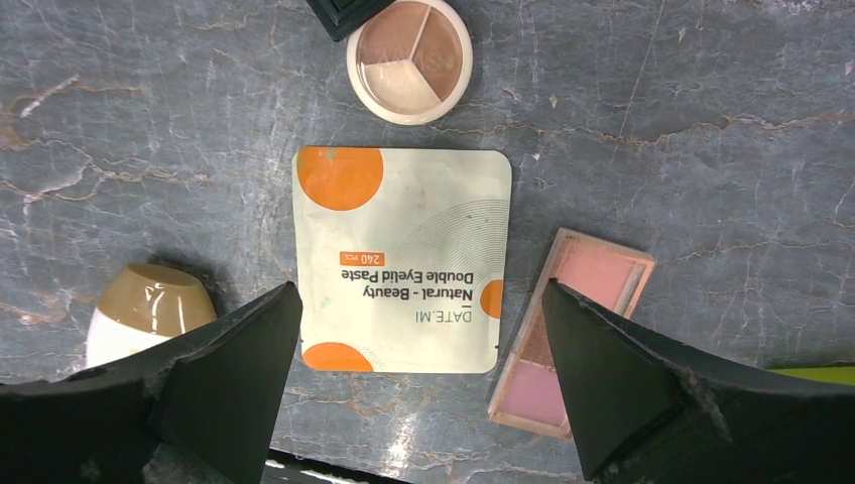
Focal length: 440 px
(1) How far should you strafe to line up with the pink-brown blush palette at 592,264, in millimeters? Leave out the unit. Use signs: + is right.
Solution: 78
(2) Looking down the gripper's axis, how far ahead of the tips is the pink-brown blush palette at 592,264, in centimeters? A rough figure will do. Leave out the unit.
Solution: 4
